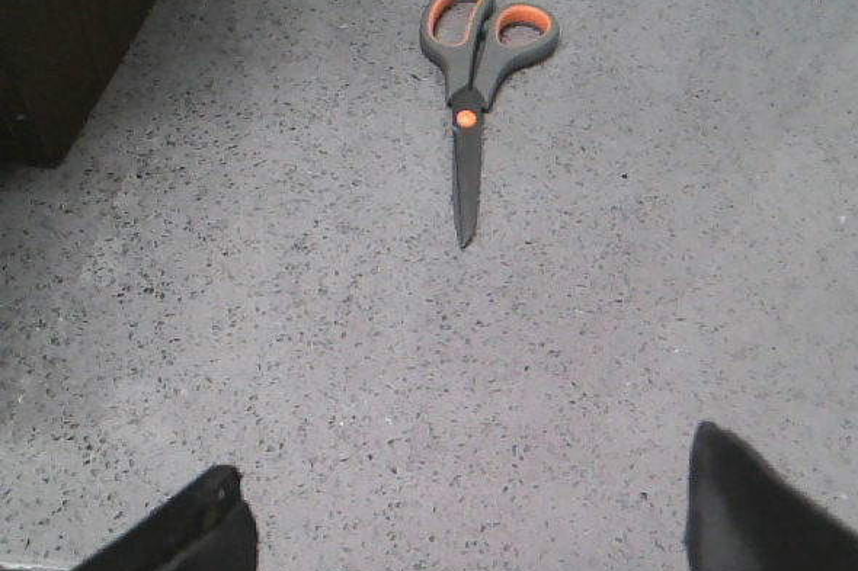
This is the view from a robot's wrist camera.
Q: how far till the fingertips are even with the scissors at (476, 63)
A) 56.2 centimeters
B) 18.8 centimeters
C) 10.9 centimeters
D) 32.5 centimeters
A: D
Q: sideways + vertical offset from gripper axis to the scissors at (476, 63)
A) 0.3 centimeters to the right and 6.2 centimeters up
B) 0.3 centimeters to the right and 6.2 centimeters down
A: A
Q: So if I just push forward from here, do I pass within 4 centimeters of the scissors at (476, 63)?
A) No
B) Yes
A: A
